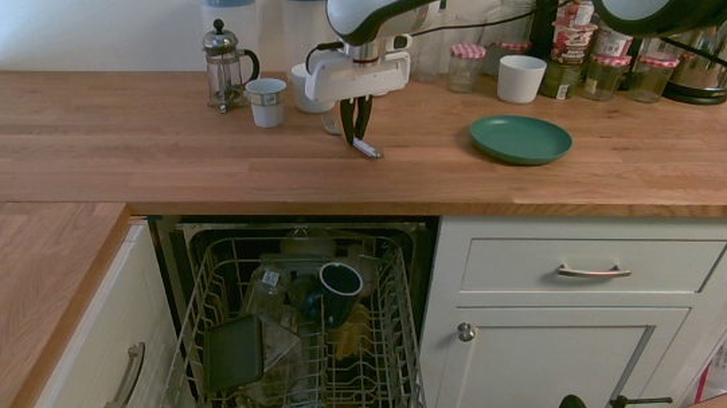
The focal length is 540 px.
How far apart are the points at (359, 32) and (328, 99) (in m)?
0.196
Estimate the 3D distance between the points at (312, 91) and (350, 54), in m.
0.086
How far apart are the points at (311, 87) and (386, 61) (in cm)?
14.3
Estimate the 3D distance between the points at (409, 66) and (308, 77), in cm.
19.0
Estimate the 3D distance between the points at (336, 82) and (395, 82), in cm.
12.4
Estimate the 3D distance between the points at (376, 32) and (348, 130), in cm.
26.7
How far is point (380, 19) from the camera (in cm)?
71.2
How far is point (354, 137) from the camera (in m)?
1.011
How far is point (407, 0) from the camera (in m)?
0.671
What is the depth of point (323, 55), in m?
0.891
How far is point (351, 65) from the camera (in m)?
0.909
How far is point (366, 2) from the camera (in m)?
0.711
